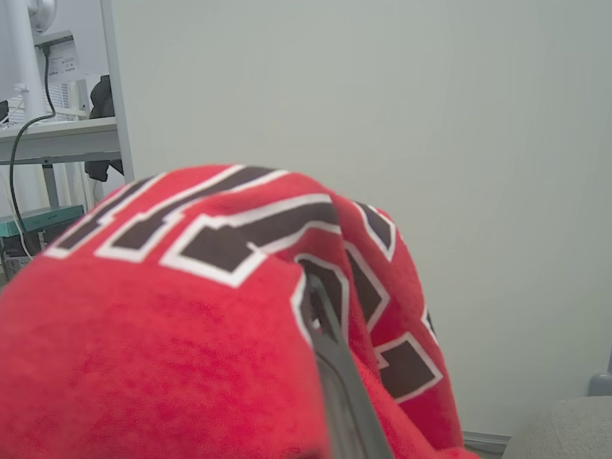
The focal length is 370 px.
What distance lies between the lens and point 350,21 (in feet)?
1.969

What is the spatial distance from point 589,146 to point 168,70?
72.9 centimetres

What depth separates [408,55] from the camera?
59.7 cm

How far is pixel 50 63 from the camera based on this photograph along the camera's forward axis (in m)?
0.899

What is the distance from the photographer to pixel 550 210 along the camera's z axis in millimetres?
613

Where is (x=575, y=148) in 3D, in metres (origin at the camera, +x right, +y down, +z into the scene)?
(0.418, -0.126, 0.585)

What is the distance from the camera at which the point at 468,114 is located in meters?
0.604

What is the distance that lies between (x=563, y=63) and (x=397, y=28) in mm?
251

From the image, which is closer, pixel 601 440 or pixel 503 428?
pixel 601 440

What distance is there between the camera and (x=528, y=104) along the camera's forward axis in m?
0.583

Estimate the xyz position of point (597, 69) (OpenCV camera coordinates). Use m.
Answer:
(0.432, -0.237, 0.552)

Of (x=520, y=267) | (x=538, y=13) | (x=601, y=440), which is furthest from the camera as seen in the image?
(x=520, y=267)

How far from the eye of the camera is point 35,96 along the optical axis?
2.775 feet

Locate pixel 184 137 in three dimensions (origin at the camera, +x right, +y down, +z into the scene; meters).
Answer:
(-0.241, -0.183, 0.713)

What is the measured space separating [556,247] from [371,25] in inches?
18.70

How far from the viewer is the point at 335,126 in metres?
0.650

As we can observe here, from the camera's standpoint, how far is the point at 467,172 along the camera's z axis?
62.7 cm

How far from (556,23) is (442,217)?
0.331 m

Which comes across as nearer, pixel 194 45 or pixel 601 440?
pixel 601 440

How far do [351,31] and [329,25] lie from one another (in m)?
0.038

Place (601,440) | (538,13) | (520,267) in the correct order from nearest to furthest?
(601,440) < (538,13) < (520,267)

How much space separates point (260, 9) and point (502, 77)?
412mm
